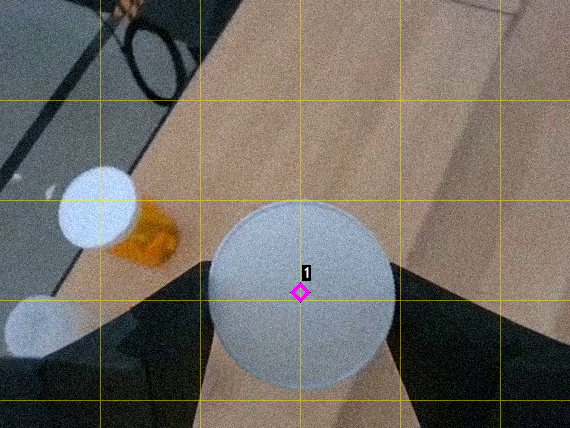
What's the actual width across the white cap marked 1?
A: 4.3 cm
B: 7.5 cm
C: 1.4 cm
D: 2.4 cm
A: 4.3 cm
